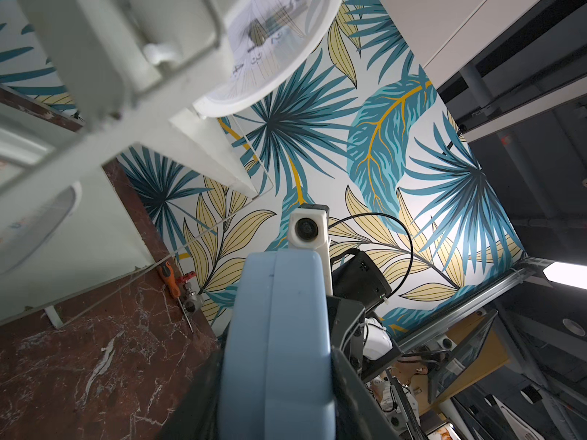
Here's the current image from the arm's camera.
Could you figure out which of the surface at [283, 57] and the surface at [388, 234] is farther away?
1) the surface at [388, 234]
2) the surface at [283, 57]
1

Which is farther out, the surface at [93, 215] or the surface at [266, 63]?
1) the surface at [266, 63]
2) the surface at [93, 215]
2

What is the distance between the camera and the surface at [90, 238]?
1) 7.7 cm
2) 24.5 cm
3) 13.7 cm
2

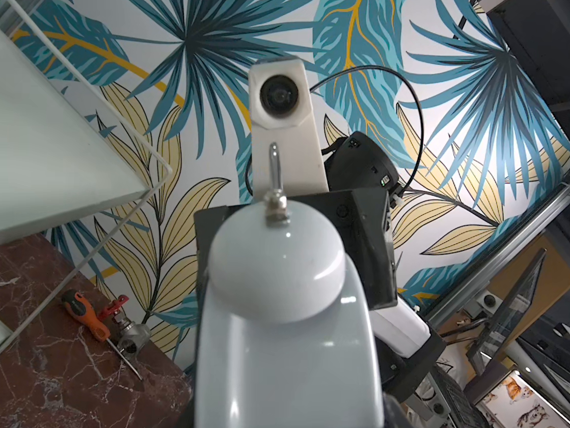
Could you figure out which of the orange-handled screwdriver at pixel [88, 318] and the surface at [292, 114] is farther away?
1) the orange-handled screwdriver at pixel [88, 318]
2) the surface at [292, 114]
1

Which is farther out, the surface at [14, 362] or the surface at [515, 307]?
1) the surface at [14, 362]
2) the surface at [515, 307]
2

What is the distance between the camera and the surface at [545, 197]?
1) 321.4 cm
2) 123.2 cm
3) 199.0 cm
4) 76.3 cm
4

